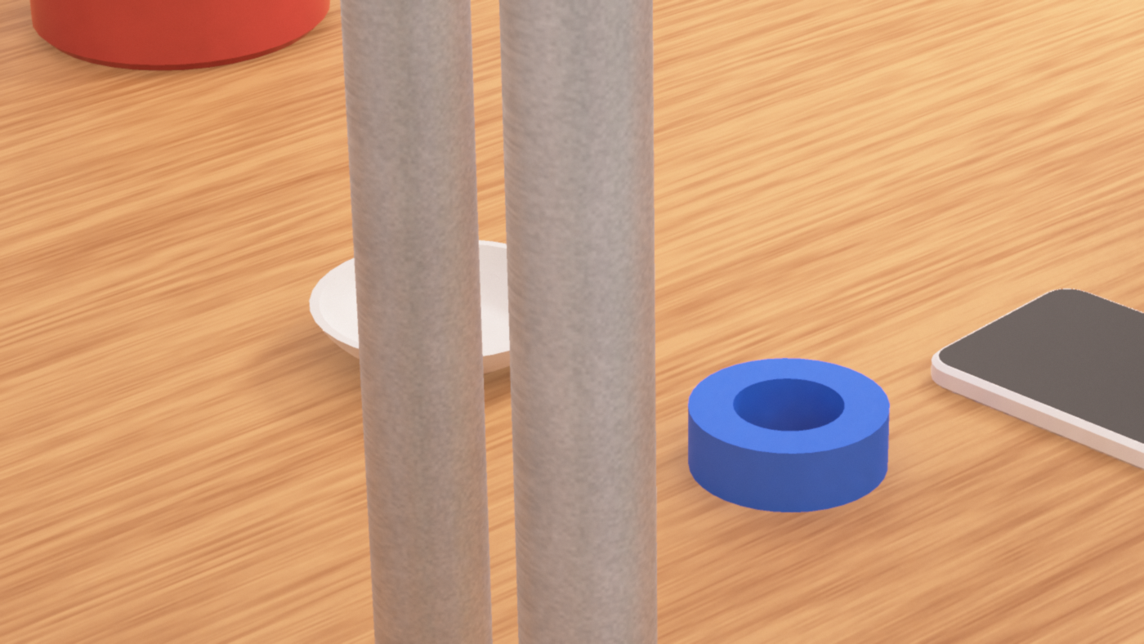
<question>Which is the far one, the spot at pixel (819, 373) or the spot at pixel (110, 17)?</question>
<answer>The spot at pixel (110, 17)</answer>
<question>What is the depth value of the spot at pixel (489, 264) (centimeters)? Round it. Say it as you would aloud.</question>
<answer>One hundred two centimetres</answer>
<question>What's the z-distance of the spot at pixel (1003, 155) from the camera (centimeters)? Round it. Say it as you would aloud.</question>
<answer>One hundred twelve centimetres</answer>
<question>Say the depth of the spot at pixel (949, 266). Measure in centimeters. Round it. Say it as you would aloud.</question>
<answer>One hundred four centimetres</answer>
